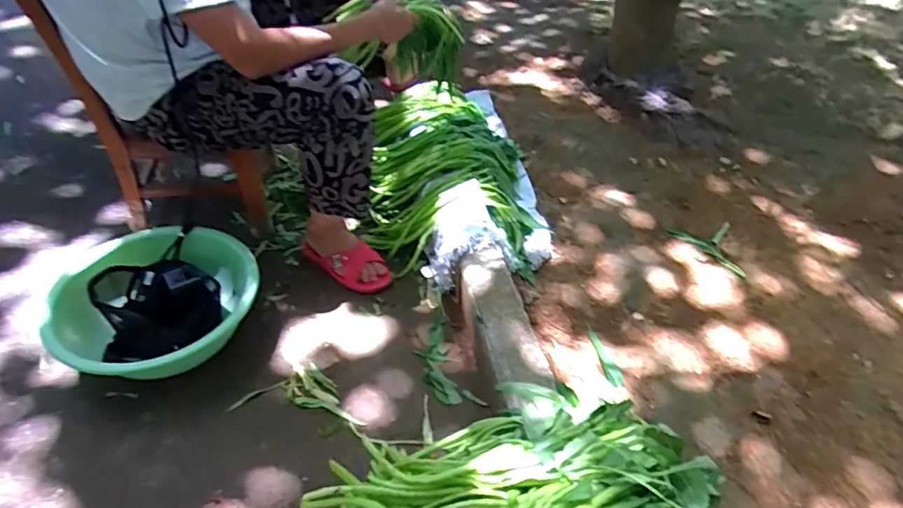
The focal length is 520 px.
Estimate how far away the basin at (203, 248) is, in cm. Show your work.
Opposite edges: (45, 299), (255, 299)
Physical size ~ 39.7 cm
Apparent size = 255 - 45 = 210 px
Distance = focal length * physical size / apparent size = 520 * 39.7 / 210 = 98.3 cm
